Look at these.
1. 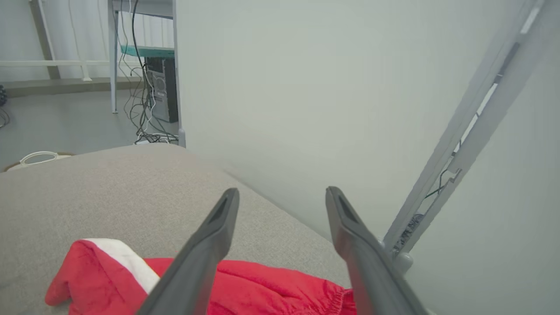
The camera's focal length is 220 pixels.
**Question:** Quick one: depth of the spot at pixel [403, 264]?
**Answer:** Depth: 0.562 metres.

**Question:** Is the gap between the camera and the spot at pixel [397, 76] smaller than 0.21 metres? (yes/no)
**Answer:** no

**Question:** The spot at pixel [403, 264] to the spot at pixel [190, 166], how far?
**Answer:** Around 0.605 metres, point to point.

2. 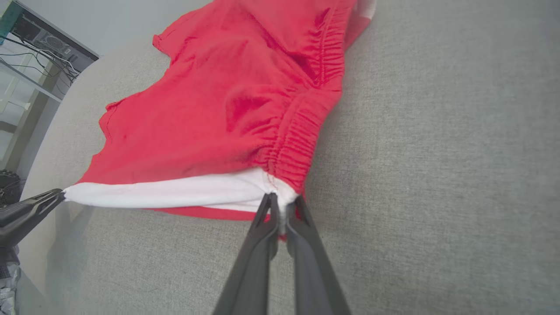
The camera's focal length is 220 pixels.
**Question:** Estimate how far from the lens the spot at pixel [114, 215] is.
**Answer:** It's about 0.246 metres away.

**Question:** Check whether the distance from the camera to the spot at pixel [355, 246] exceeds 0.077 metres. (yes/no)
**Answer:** yes

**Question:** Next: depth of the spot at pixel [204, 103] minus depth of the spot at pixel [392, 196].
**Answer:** Roughly 0.074 metres farther from the camera.

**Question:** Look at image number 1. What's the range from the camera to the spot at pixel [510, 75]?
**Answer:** Estimated at 0.400 metres.

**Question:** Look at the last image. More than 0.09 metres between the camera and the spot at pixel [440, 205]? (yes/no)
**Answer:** yes

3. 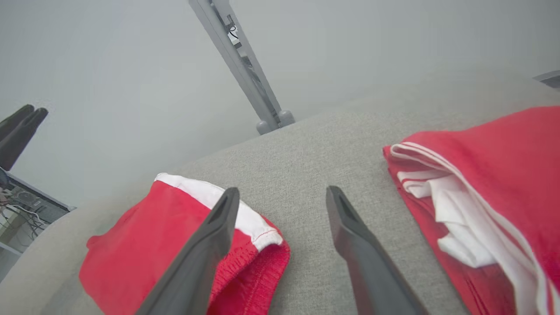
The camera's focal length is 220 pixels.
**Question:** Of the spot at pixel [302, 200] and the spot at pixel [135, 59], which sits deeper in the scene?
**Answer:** The spot at pixel [135, 59] is more distant.

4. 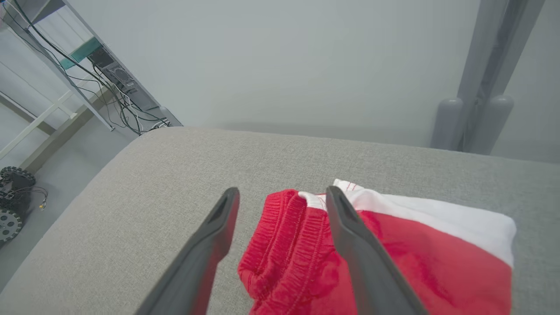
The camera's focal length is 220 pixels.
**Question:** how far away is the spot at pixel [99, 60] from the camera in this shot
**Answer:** The spot at pixel [99, 60] sits about 1.034 metres away.

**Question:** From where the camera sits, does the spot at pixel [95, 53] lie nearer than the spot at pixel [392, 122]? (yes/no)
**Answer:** no

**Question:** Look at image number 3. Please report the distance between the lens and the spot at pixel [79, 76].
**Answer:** 0.588 metres, roughly.

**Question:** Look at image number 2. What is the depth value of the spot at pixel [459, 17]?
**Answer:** The spot at pixel [459, 17] sits about 0.150 metres away.

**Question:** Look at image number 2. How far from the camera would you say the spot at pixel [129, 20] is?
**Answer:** About 0.685 metres.

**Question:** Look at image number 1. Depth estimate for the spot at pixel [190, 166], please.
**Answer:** About 0.535 metres.

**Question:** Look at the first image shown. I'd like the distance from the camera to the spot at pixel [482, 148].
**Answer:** Its depth is about 0.433 metres.

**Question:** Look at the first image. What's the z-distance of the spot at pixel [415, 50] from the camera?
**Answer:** That's 0.464 metres.

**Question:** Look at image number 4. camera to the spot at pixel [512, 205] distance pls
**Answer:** It's about 0.169 metres away.

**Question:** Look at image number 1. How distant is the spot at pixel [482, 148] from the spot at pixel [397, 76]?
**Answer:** I get 0.236 metres.

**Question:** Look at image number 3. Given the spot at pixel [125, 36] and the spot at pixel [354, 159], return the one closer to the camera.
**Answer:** The spot at pixel [354, 159] is closest.

